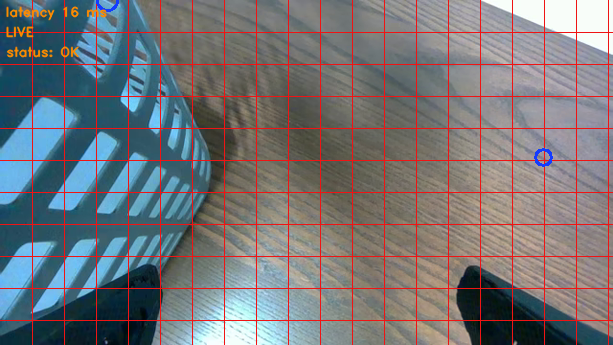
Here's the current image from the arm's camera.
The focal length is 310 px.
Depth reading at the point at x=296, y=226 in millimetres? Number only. 278
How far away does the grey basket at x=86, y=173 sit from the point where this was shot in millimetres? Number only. 92
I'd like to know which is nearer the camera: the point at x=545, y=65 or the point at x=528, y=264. point at x=528, y=264
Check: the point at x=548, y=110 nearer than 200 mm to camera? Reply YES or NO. NO
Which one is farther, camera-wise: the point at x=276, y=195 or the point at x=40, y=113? point at x=276, y=195
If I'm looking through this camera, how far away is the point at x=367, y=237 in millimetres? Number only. 278
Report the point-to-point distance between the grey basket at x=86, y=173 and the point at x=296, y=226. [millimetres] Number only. 200
